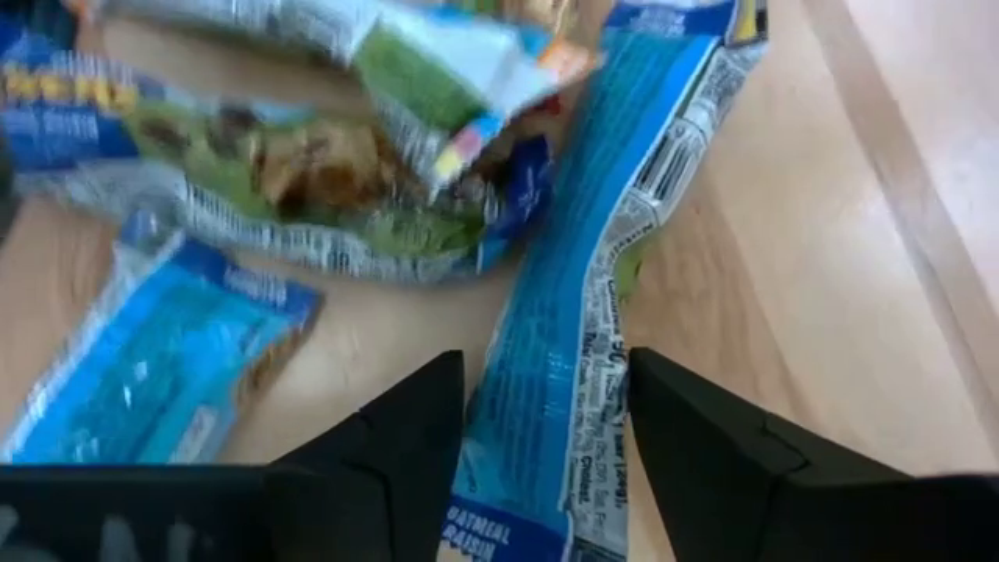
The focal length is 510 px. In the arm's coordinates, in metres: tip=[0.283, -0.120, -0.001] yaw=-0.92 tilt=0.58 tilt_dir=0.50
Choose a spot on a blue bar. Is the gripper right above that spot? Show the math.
Blue bar: at (545, 389)
Where the gripper would land: (549, 374)
Gap right in the picture ≈ -0.004 m
Gap up in the picture ≈ -0.003 m
Picture right, in the arm's axes = (cos(yaw), sin(yaw)) = (cos(-0.92), sin(-0.92)) = (0.606, -0.796)
Picture up, in the arm's axes = (-sin(yaw), cos(yaw)) = (0.796, 0.606)
Move = gap right · picture right + gap up · picture up = -0.004 · (0.606, -0.796) + (-0.003) · (0.796, 0.606) = (-0.005, 0.001) m
Target = tip + move = (0.283, -0.120) + (-0.005, 0.001) = (0.278, -0.119) m
Length of the move = √((-0.005)² + 0.001²) = 0.005 m
Lined up (within 0.02 m)? 0.005 < 0.02, so yes
